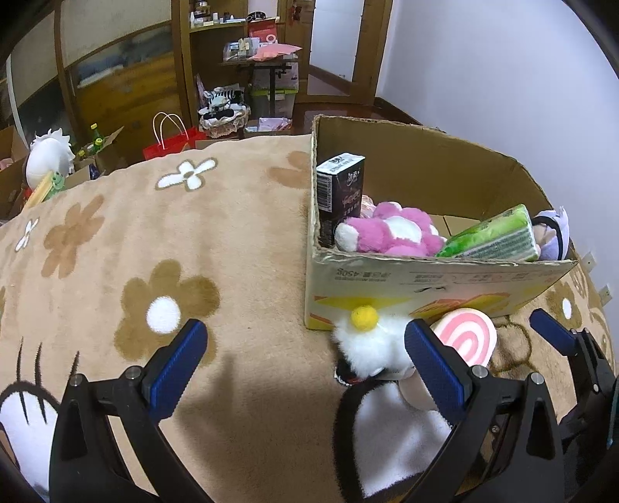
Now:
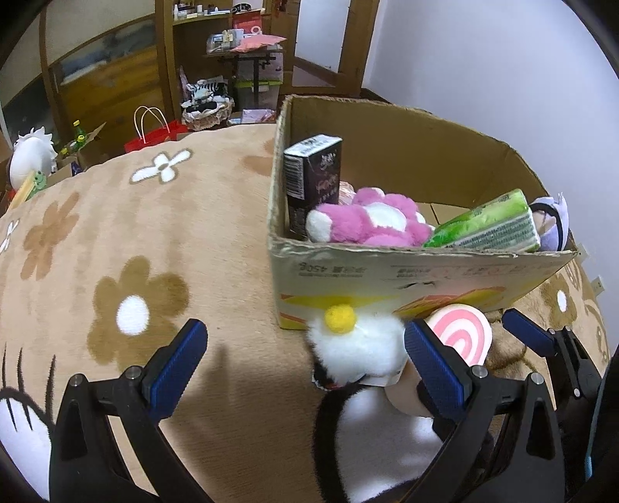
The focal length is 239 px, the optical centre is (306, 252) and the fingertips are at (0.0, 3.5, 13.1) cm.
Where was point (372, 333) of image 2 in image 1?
[391, 331]
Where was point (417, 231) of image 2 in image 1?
[431, 242]
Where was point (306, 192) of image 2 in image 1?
[334, 205]
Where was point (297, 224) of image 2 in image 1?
[324, 234]
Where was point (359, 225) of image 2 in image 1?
[380, 237]
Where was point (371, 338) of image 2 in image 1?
[390, 336]
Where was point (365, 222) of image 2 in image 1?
[385, 234]
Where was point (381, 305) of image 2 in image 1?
[399, 307]
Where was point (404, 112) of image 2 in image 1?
[419, 132]
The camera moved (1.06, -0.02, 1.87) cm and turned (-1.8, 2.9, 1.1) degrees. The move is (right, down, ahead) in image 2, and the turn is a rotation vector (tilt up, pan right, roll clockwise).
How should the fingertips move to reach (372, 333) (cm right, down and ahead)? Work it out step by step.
In image 1: (391, 331)
Lens distortion: too large to triangulate
Depth ~ 12.2 cm
Right of the camera ~ 3.6 cm
Down from the camera ~ 4.4 cm
From the fingertips = (right, down, depth) - fingertips = (3.6, 4.4, 12.2) - (0.0, 3.5, 13.1) = (3.6, 0.9, -0.9) cm
If I closed now, would that point be between the fingertips? maybe
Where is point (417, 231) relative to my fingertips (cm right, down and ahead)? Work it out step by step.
In image 1: (431, 242)
Lens distortion: too large to triangulate
Depth ~ 15.2 cm
Right of the camera ~ 7.7 cm
Down from the camera ~ -1.4 cm
From the fingertips = (right, down, depth) - fingertips = (7.7, -1.4, 15.2) - (0.0, 3.5, 13.1) = (7.7, -4.9, 2.1) cm
If I closed now, would that point be between the fingertips? no
